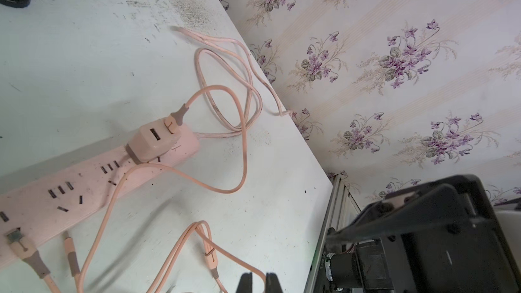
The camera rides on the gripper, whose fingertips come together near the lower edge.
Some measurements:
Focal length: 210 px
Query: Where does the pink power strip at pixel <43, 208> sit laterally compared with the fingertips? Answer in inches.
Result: left: 6.9
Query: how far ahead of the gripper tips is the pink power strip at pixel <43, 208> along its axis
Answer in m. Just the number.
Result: 0.076
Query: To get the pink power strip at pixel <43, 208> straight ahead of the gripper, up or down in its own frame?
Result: down
